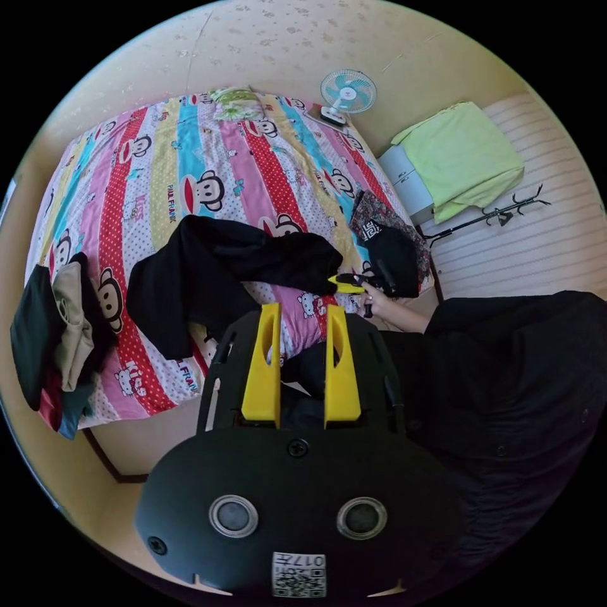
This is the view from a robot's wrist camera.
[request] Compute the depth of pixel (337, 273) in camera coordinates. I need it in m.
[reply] 0.635
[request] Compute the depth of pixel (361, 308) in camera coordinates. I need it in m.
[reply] 0.631
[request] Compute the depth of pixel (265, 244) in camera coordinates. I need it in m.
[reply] 0.499
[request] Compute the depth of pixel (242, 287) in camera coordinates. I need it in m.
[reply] 0.474
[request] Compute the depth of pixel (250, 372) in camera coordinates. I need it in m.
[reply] 0.075
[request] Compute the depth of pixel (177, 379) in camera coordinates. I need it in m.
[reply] 0.374
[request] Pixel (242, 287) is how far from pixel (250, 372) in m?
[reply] 0.438
